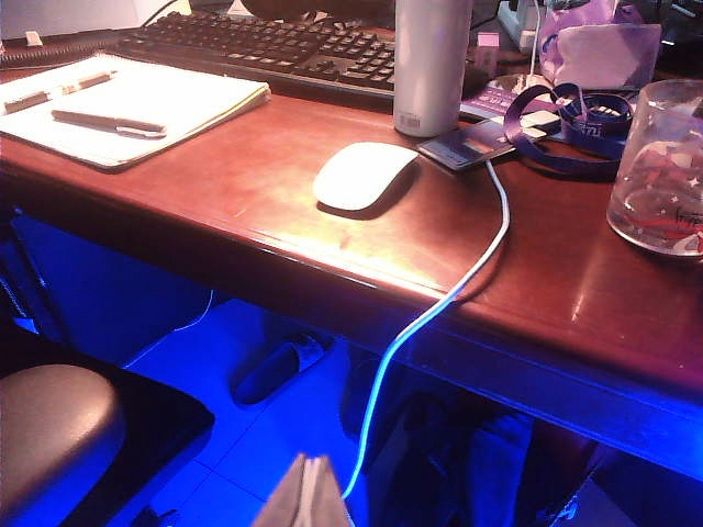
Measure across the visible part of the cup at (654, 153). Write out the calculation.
Real size ≈ 10.9 cm
Opposite edges: (654, 82), (654, 251)
Size in pixels = 251 − 82 = 169 px
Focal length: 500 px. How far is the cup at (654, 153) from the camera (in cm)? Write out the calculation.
Depth = focal length × real size / size in pixels = 500 × 10.9 / 169 = 32.2 cm
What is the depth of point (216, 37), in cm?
66.3
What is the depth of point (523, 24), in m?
0.705
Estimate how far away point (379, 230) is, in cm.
35.4
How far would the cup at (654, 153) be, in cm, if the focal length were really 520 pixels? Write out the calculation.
Depth = focal length × real size / size in pixels = 520 × 10.9 / 169 = 33.5 cm
